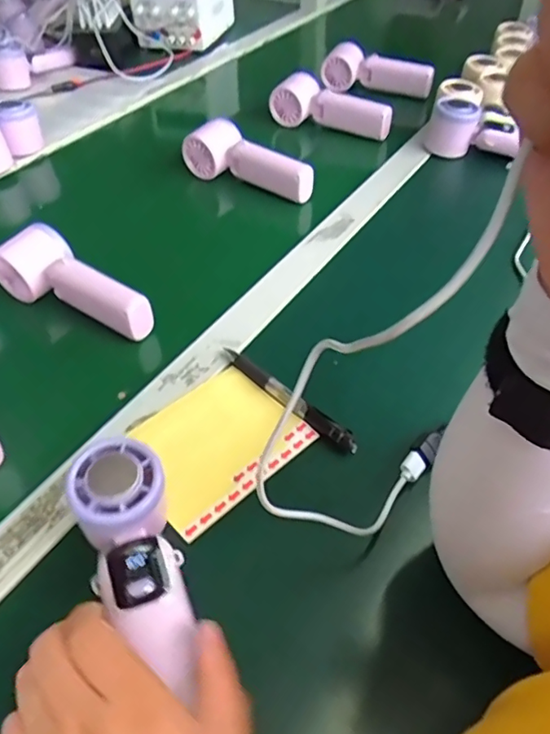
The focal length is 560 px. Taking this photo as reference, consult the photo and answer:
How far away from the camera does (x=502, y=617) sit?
0.289 meters

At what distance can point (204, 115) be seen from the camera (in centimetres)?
110.1

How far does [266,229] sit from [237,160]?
89mm

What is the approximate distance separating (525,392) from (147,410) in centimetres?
29.8

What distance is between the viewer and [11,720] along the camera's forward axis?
25.0 cm

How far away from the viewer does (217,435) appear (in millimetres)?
431

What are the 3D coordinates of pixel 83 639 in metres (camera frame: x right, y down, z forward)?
(-0.086, 0.122, 0.251)

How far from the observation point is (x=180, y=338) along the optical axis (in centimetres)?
84.3

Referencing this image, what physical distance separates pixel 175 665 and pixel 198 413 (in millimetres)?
190

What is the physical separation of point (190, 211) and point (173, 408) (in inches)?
15.34

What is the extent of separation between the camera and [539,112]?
0.474ft

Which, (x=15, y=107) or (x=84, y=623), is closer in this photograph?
(x=84, y=623)

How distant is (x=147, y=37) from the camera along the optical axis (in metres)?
1.021

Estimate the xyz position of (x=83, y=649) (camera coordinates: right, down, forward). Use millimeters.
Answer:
(-85, 125, 248)

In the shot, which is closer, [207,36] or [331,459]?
[331,459]

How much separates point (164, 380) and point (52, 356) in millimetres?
176

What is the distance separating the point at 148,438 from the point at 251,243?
0.378 meters

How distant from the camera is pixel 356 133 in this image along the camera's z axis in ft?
2.520

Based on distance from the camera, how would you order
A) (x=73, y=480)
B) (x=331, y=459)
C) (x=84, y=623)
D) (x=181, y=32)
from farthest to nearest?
1. (x=181, y=32)
2. (x=331, y=459)
3. (x=73, y=480)
4. (x=84, y=623)

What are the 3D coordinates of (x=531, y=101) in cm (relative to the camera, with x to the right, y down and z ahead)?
(6.6, -6.8, 14.4)

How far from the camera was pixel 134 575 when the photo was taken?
0.305m

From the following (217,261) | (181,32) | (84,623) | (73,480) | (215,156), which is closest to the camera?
(84,623)

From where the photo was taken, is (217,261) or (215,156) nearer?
(215,156)
